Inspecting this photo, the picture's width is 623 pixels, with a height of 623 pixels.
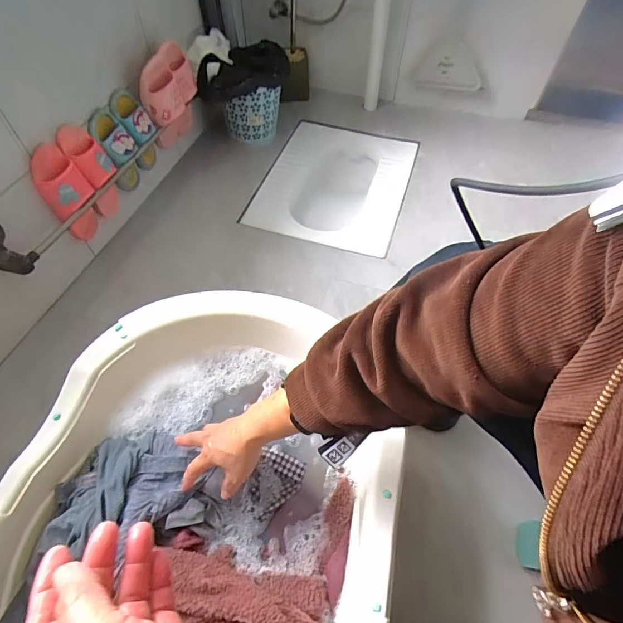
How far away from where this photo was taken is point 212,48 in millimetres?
1125

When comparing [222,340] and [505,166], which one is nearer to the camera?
[222,340]

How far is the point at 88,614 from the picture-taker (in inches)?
7.21

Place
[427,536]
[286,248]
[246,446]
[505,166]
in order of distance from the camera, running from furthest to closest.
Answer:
1. [505,166]
2. [286,248]
3. [427,536]
4. [246,446]

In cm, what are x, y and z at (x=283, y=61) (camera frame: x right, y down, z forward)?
(-9.4, -84.9, 131.3)

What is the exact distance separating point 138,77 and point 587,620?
1.156m

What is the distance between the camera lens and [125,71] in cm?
89.5

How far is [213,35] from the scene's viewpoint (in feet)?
3.742

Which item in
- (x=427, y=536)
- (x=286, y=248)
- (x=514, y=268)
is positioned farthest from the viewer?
(x=286, y=248)

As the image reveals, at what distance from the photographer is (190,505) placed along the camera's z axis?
553 mm

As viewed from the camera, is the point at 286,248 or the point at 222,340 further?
the point at 286,248

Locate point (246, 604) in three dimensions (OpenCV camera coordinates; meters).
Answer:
(-0.075, 0.340, 0.449)

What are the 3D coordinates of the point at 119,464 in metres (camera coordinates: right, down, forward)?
(-0.274, 0.219, 0.553)

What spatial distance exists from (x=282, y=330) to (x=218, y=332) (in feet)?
0.380

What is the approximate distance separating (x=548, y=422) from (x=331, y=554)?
418mm

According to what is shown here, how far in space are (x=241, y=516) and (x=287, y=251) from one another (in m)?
0.676

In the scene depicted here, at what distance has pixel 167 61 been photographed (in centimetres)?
98.6

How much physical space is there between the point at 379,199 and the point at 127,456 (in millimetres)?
1073

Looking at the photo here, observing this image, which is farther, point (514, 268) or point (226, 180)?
point (226, 180)

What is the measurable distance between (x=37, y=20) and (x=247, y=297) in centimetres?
100.3

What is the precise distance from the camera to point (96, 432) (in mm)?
687

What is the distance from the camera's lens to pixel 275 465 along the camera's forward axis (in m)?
0.608

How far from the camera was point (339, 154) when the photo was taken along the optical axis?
1427 millimetres
